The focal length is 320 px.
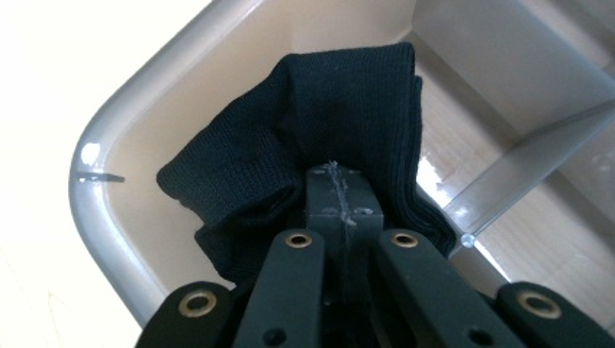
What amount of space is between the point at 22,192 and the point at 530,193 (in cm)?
24.6

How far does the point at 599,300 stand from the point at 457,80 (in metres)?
0.11

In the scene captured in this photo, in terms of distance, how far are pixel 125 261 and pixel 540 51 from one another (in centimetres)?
13.2

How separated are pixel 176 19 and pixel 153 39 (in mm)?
16

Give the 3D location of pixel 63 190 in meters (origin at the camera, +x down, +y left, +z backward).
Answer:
(0.009, 0.125, -0.161)

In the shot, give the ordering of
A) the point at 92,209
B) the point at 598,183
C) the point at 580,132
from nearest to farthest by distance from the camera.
the point at 92,209, the point at 580,132, the point at 598,183

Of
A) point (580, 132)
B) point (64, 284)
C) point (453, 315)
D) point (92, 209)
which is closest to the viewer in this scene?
point (453, 315)

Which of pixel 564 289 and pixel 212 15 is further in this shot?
pixel 564 289

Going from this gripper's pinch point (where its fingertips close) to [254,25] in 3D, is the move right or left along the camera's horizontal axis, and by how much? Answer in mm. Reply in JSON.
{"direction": "left", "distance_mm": 22}

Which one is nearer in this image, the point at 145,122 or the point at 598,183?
the point at 145,122

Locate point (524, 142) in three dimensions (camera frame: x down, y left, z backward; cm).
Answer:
(-1.3, -9.1, -13.1)

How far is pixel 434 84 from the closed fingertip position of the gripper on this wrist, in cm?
7.4

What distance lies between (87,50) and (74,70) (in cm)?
1.3

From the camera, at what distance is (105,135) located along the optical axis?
7.1cm

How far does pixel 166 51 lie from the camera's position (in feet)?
0.23

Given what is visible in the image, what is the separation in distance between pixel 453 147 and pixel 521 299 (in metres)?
0.09

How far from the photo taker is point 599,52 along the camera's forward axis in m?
0.14

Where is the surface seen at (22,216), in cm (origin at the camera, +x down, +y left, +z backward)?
(2.2, 14.7, -16.2)

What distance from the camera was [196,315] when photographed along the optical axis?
5.3 centimetres

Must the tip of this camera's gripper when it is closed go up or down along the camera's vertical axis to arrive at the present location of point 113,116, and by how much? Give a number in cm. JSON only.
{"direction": "up", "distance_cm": 2.0}

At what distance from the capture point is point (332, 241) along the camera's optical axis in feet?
0.25

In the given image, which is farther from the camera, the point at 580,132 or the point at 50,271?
the point at 50,271

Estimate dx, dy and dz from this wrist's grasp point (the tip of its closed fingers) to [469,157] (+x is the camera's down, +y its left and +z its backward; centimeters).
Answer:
(-1.4, -6.2, -2.5)

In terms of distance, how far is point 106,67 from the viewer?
16.5 cm

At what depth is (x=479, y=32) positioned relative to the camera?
11.5cm

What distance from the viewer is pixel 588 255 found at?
0.425 feet

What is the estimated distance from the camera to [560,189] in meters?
0.13
